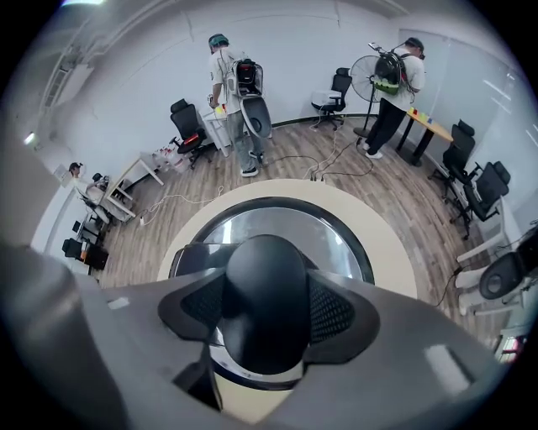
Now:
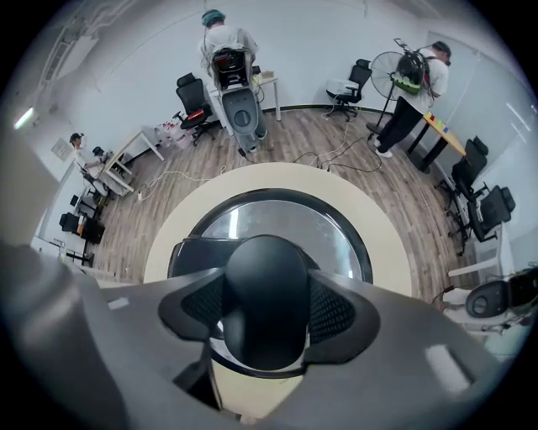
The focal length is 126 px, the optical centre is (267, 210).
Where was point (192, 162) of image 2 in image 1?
[191, 185]
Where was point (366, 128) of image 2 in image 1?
[353, 133]
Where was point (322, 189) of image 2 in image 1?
[315, 199]
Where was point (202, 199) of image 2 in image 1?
[205, 220]
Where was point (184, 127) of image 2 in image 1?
[181, 151]
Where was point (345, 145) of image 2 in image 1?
[335, 153]
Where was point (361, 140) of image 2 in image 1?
[351, 146]
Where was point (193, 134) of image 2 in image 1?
[190, 158]
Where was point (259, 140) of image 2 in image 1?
[253, 158]
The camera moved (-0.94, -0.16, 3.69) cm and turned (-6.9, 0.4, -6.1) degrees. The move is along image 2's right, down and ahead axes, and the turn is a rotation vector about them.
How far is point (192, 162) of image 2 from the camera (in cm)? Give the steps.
Same point in image 1: (191, 185)
Lens distortion: too large to triangulate
Estimated depth ≈ 190.1 cm
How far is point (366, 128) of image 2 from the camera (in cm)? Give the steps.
Same point in image 1: (353, 133)
Lens distortion: too large to triangulate
Estimated depth ≈ 178.7 cm
